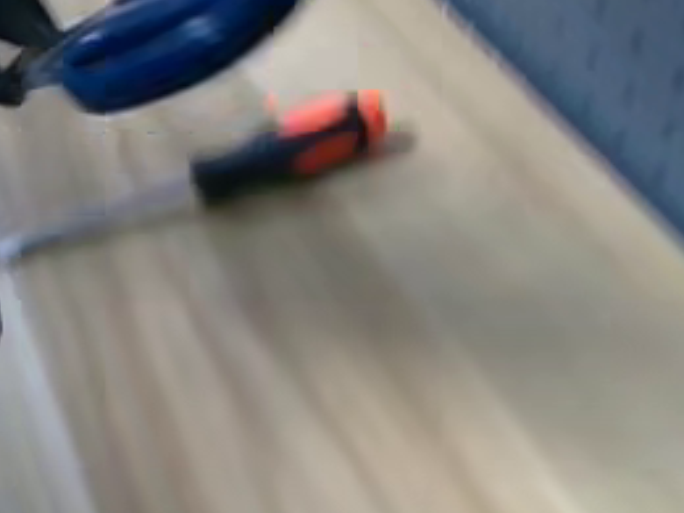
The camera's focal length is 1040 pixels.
What's the depth to the spot at (x=203, y=11), in cm? -> About 24.9 cm.
depth of the surface at (x=40, y=151)
Use cm. -> About 46.2 cm.
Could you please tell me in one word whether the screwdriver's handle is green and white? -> No.
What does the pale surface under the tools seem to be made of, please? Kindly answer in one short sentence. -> It seems to be made of wood.
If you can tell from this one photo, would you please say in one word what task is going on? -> Unclear.
camera to the surface at (x=443, y=132) distance pls
Use cm. -> About 45.1 cm.
